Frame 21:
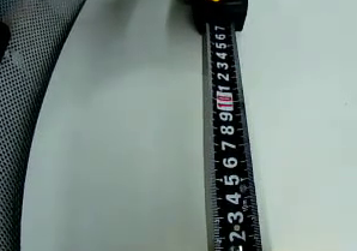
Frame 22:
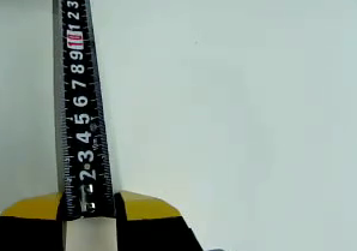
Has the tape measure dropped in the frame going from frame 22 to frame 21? yes
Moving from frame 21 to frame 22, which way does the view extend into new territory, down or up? down
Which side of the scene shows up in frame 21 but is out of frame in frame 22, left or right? left
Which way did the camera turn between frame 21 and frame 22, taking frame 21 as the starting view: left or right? right
